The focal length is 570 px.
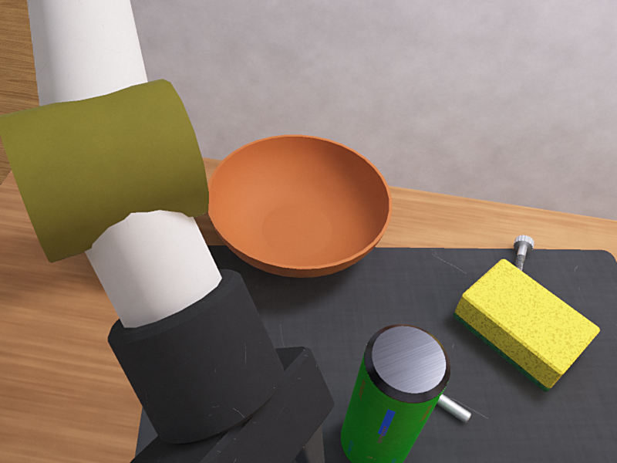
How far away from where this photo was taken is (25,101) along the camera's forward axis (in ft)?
6.102

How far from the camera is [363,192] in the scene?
588mm

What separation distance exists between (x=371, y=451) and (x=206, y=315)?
0.203 m

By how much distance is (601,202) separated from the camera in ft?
3.301

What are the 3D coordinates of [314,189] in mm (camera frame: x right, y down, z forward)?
(6, -45, 611)

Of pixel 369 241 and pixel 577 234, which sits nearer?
pixel 369 241

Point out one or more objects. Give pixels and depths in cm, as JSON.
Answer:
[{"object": "bowl", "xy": [298, 204], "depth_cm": 60.3}, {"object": "bolt", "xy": [522, 248], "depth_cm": 57.3}, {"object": "can", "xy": [393, 393], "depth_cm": 33.3}, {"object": "sponge", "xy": [524, 323], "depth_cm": 48.8}]

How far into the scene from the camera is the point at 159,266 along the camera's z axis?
25.4 cm

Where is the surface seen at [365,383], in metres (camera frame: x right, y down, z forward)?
(0.035, 0.094, 0.352)

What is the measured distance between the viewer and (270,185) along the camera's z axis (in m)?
0.606

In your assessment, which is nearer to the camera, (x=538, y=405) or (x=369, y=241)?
(x=538, y=405)

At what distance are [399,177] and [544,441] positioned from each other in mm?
632

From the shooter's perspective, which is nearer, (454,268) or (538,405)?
(538,405)

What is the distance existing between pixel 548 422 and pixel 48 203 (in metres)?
0.420

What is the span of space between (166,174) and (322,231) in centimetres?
34.5

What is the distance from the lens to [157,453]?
0.272 metres

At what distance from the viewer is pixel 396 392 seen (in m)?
0.333

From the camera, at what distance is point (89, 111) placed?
24.2 centimetres
